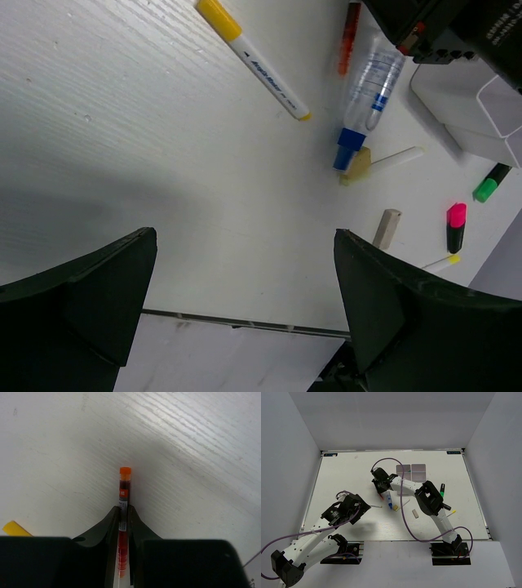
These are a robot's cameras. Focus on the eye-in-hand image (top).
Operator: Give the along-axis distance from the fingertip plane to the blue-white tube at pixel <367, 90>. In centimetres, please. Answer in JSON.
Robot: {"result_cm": 17.0}
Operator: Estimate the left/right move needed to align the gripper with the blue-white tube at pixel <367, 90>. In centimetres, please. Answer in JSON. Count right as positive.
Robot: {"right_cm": 10.3}
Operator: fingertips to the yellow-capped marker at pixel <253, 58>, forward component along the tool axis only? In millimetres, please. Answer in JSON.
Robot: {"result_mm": 147}
